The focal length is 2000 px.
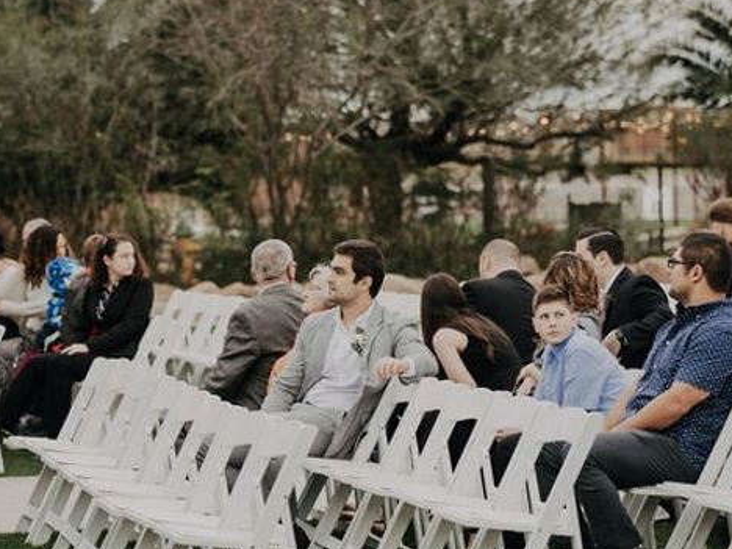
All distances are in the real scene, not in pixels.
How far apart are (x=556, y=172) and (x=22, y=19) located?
7.96 meters

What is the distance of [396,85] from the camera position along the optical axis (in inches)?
1005

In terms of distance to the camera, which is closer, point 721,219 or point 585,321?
point 585,321

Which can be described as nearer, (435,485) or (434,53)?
(435,485)

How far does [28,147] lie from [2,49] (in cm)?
156

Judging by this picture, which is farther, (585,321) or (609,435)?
(585,321)

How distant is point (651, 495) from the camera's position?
810 centimetres

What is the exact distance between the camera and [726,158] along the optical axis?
29492mm

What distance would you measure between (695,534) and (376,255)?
2.25 meters

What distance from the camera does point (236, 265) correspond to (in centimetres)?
2681

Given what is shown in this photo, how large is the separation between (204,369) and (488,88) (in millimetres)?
11529

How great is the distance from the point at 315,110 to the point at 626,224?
5617 mm

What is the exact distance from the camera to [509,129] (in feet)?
92.9

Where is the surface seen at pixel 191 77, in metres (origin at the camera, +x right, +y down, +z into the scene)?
(-2.49, -2.82, 28.61)

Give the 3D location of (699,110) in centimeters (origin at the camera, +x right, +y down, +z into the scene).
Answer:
(515, -253, 3074)

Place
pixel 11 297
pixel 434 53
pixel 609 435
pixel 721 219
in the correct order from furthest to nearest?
pixel 434 53 → pixel 11 297 → pixel 721 219 → pixel 609 435

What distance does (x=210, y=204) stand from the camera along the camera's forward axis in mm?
27619

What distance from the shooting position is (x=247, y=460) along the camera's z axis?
709 cm

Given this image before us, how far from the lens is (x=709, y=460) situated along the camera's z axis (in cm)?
799

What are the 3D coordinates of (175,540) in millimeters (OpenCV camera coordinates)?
(-654, 915, 6901)

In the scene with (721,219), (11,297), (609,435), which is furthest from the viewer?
(11,297)

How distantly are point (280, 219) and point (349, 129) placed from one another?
1.96m

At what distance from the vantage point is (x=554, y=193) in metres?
29.0
